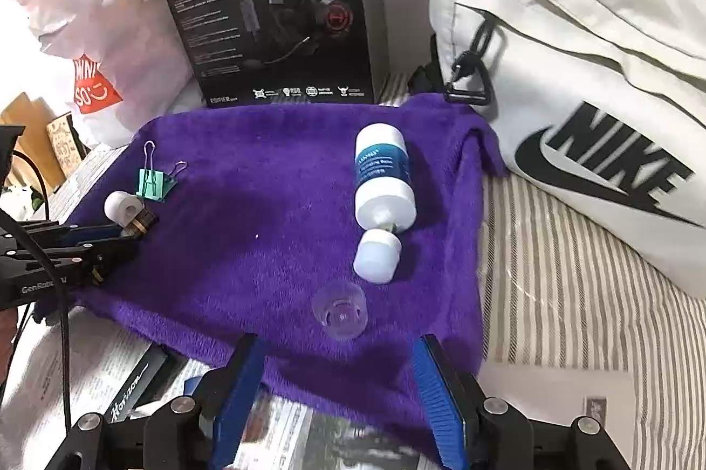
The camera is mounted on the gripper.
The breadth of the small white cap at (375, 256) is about 1 in.
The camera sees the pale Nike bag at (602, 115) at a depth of 5 in.
